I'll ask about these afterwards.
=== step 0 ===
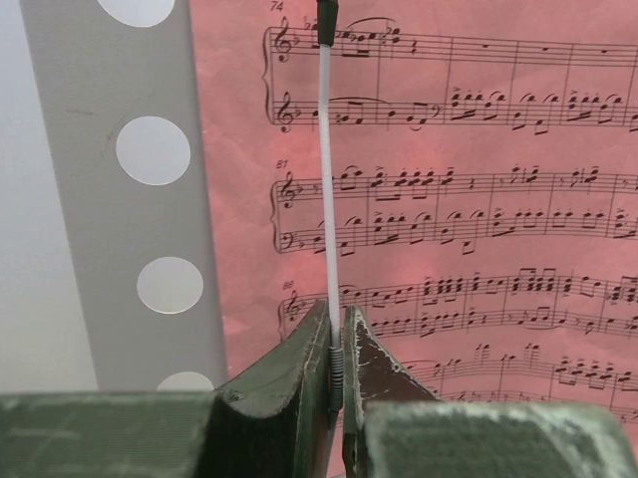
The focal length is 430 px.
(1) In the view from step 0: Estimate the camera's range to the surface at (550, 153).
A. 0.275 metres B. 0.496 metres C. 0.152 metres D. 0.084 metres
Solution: C. 0.152 metres
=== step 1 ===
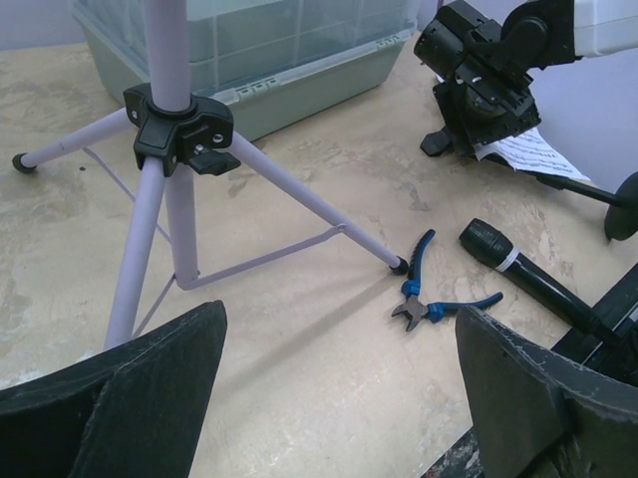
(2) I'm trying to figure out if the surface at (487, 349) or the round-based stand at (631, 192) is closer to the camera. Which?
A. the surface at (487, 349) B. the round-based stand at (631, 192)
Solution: A. the surface at (487, 349)
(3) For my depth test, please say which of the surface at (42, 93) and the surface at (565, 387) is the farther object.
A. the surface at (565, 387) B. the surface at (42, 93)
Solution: B. the surface at (42, 93)
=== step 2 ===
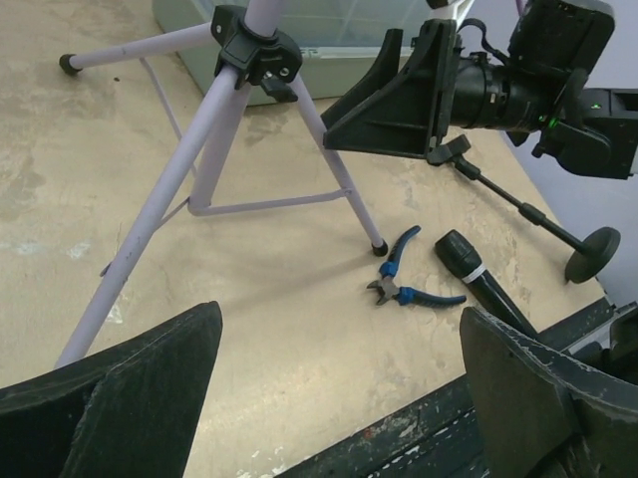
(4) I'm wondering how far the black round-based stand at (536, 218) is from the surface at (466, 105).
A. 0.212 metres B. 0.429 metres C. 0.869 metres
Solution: B. 0.429 metres
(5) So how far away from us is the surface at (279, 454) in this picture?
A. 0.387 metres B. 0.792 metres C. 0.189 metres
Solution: A. 0.387 metres
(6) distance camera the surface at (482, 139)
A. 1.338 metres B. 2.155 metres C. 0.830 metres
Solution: C. 0.830 metres
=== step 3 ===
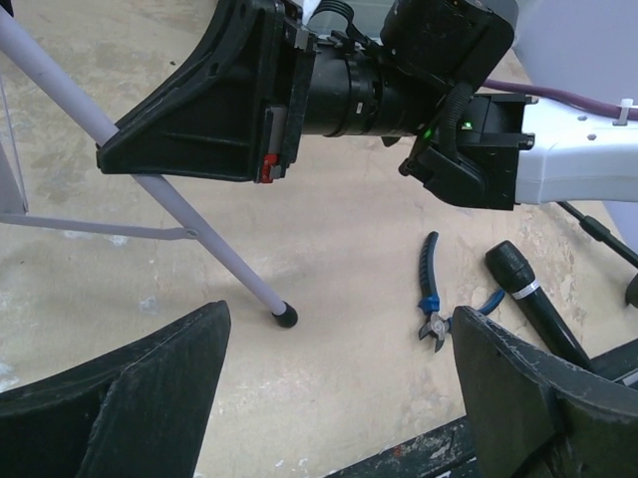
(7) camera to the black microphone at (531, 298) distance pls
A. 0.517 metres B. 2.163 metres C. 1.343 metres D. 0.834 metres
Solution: A. 0.517 metres
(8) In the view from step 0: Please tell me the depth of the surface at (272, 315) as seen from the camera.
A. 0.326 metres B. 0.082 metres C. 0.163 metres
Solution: C. 0.163 metres
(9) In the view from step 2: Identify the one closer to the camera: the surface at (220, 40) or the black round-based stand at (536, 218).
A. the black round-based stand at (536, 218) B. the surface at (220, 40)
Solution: B. the surface at (220, 40)
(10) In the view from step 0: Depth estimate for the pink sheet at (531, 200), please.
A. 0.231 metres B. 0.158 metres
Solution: B. 0.158 metres
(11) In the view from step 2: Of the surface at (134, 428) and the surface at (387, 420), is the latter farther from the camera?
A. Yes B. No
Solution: A. Yes
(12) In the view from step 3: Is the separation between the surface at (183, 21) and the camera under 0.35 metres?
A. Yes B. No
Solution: B. No
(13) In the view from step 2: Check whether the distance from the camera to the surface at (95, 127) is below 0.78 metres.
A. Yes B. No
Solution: A. Yes
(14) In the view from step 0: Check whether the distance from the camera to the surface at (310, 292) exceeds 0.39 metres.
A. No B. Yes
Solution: A. No
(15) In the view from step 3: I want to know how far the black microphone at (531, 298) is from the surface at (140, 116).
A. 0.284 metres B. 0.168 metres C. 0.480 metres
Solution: C. 0.480 metres
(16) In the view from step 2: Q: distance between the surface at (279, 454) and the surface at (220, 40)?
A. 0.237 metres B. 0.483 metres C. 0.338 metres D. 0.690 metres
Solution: C. 0.338 metres
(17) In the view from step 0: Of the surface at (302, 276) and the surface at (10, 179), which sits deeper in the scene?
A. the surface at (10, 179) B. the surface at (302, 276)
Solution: B. the surface at (302, 276)
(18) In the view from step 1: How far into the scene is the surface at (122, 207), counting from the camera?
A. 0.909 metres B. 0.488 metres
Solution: B. 0.488 metres
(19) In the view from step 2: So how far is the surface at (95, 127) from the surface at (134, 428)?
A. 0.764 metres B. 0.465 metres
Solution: B. 0.465 metres
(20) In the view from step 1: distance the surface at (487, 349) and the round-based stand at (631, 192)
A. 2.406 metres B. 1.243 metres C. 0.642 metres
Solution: C. 0.642 metres
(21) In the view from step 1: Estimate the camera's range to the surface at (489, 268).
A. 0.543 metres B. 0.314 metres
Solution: A. 0.543 metres
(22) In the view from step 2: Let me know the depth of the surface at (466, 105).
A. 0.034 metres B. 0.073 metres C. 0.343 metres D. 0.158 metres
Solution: C. 0.343 metres
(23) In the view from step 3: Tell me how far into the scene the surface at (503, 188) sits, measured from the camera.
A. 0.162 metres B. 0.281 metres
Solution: B. 0.281 metres
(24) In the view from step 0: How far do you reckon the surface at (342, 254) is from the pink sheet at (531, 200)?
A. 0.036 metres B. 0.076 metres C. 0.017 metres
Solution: B. 0.076 metres
